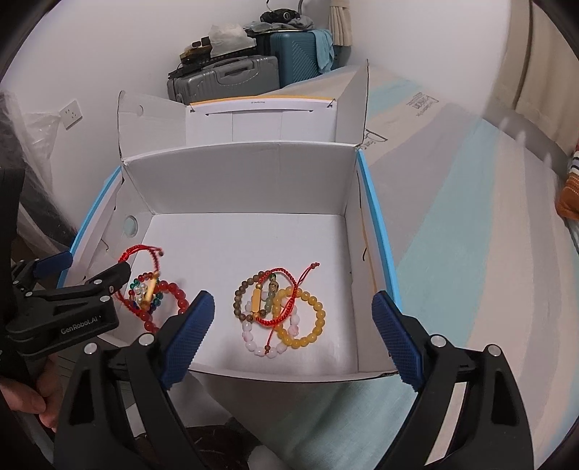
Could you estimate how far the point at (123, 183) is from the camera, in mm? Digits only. 250
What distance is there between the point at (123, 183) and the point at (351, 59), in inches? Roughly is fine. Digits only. 53
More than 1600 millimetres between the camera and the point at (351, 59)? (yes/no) no
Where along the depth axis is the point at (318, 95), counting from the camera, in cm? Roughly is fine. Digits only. 69
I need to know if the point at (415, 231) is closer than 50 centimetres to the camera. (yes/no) yes
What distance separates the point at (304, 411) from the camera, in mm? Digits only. 181
